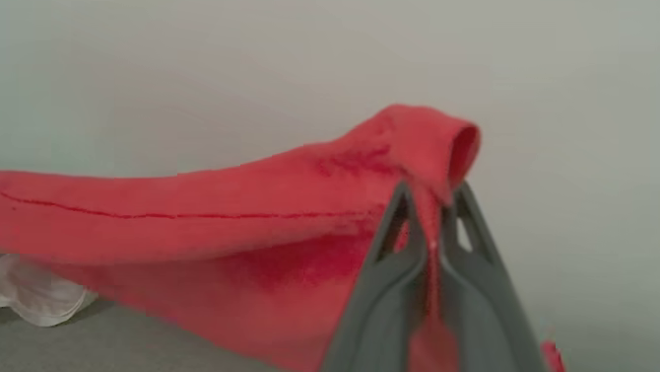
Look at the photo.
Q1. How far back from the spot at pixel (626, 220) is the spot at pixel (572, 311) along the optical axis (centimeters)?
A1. Approx. 7.8 cm

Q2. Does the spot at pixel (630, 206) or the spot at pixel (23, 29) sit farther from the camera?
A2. The spot at pixel (23, 29)

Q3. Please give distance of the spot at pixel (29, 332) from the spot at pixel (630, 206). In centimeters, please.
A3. Approx. 39.9 cm

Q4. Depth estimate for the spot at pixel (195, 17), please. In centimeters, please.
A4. Approx. 34.9 cm

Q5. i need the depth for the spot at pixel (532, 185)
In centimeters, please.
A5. Approx. 32.9 cm

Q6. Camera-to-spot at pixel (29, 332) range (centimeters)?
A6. Approx. 33.0 cm

